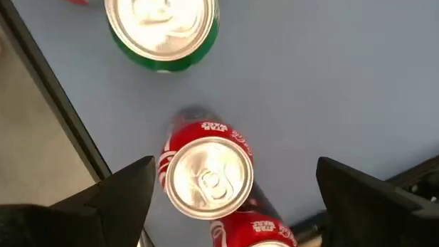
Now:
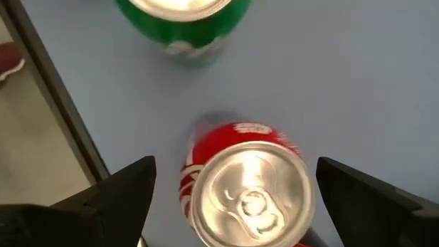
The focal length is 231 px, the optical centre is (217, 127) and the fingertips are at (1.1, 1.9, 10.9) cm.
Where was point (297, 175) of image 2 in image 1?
[240, 160]
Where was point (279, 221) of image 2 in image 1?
[228, 192]
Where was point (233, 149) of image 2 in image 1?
[198, 141]
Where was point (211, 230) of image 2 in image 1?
[180, 197]
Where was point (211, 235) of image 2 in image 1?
[180, 201]
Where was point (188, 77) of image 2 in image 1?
[169, 81]
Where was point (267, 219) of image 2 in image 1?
[220, 191]
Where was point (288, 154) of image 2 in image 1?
[237, 147]
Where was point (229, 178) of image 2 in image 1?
[194, 162]
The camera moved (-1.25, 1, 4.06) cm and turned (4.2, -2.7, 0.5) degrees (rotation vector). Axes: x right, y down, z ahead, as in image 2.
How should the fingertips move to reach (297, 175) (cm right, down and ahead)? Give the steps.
Same point in image 1: (240, 160)
Lens distortion: small
Without the rotation = (240, 160) rotated by (-4.2, 2.7, -0.5) degrees = (252, 177)
Shift in x = 252 - 297 = -45 px
Pixels from centre = 252 - 217 = 35 px
Depth = (focal length × move right - pixels from centre × move ahead) / shift = (231 × (-1.25) - 35 × 4.06) / (-45) = (-288.75 - 142.1) / (-45) = -430.85 / (-45) = 9.6 cm
Right of the camera = (x - centre x) × depth / focal length = (297 - 217) × 9.6 / 231 = 3.3 cm
Down from the camera = (y - centre y) × depth / focal length = (175 - 127) × 9.6 / 231 = 2.0 cm
From the fingertips = (right, down, depth) - fingertips = (3.3, 2.0, 9.6) - (1.1, 1.9, 10.9) = (2.2, 0.1, -1.3) cm
Between the fingers? maybe
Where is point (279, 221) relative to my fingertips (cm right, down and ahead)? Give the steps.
Same point in image 1: (228, 192)
Lens distortion: small
Without the rotation = (228, 192) rotated by (-4.2, 2.7, -0.5) degrees = (240, 211)
Shift in x = 240 - 279 = -39 px
Pixels from centre = 240 - 217 = 23 px
Depth = (focal length × move right - pixels from centre × move ahead) / shift = (231 × (-1.25) - 23 × 4.06) / (-39) = (-288.75 - 93.38) / (-39) = -382.13 / (-39) = 9.8 cm
Right of the camera = (x - centre x) × depth / focal length = (279 - 217) × 9.8 / 231 = 2.6 cm
Down from the camera = (y - centre y) × depth / focal length = (221 - 127) × 9.8 / 231 = 4.0 cm
From the fingertips = (right, down, depth) - fingertips = (2.6, 4.0, 9.8) - (1.1, 1.9, 10.9) = (1.5, 2.1, -1.1) cm
Between the fingers? maybe
